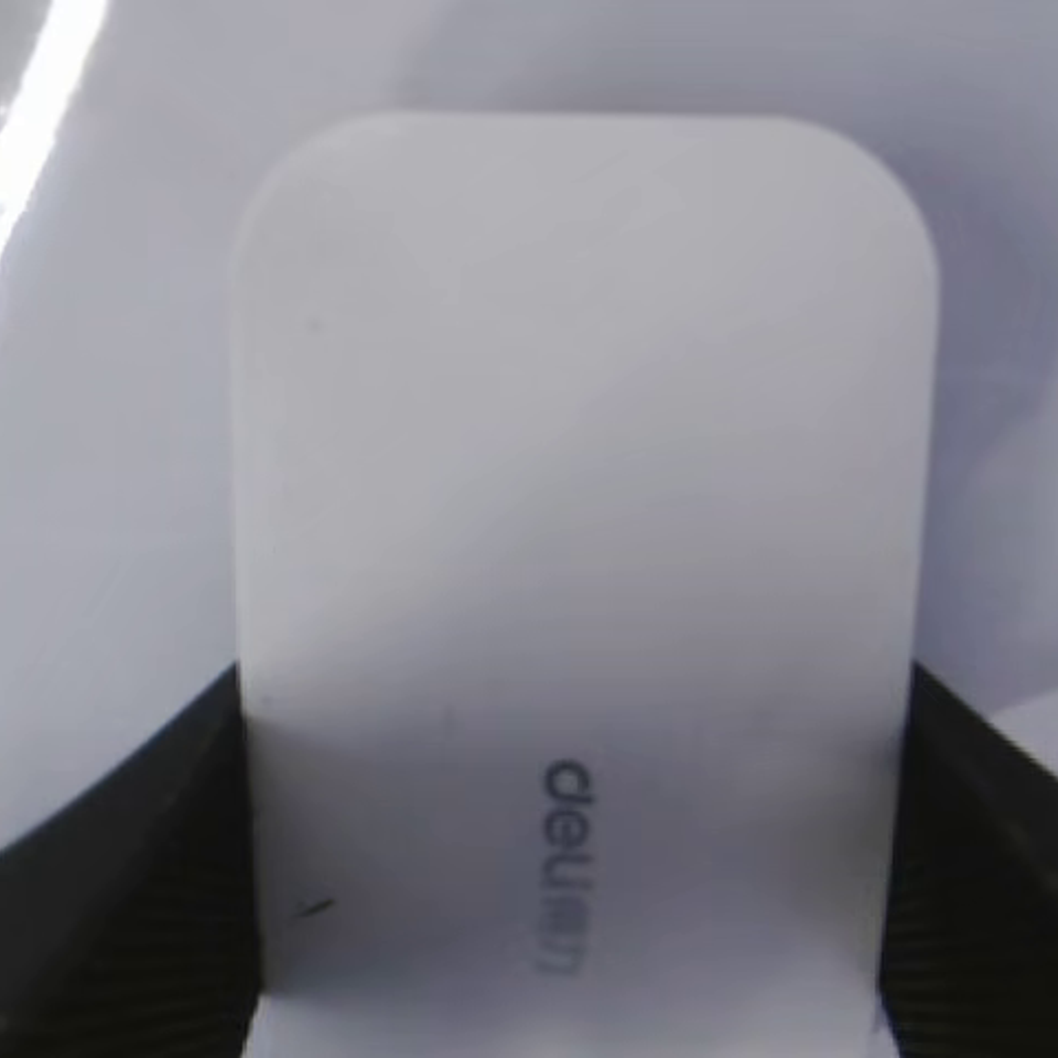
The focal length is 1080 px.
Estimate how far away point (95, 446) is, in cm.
14.8
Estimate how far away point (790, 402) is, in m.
0.093
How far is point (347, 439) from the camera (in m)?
0.093
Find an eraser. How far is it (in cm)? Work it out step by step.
Pixel: (583, 554)
Edge pixels: (236, 586), (915, 586)
Apparent size = 915 - 236 = 679 px
Real size ~ 6.0 cm
Depth = focal length * real size / apparent size = 1080 * 6.0 / 679 = 9.5 cm
